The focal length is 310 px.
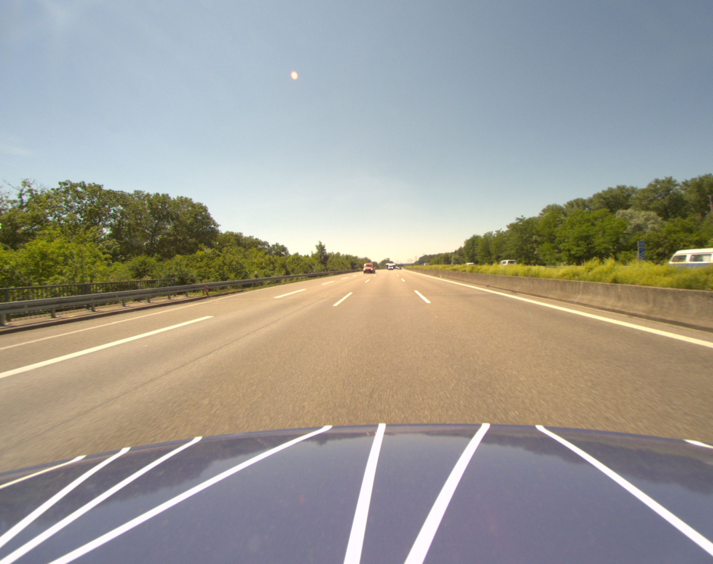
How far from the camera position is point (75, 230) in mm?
47877

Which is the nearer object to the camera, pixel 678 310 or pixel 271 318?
pixel 678 310

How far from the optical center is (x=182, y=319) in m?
11.2

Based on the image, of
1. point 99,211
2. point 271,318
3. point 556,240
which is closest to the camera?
point 271,318

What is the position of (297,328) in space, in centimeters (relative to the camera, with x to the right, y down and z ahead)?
(-161, 128, 883)

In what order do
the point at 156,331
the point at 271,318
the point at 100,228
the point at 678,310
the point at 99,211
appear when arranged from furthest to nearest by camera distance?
the point at 99,211, the point at 100,228, the point at 271,318, the point at 156,331, the point at 678,310

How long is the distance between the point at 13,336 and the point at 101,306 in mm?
4735

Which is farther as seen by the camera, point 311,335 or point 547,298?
point 547,298

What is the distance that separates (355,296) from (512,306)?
8446mm

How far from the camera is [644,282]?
27.3ft

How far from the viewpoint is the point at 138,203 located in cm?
5098

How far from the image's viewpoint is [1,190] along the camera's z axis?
35989 millimetres

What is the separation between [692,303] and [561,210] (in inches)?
2551

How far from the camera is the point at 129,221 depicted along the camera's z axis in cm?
4775

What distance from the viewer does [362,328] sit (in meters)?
8.35

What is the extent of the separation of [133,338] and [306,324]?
13.9ft

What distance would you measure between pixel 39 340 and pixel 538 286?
17229mm

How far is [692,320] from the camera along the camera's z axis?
251 inches

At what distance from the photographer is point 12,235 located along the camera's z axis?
1339 inches

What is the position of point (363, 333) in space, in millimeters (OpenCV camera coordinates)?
(212, 1269, 7642)

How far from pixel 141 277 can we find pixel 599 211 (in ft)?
198

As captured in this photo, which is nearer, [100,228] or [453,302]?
[453,302]

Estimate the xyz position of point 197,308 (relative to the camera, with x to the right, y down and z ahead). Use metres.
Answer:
(-6.86, 1.15, 14.09)
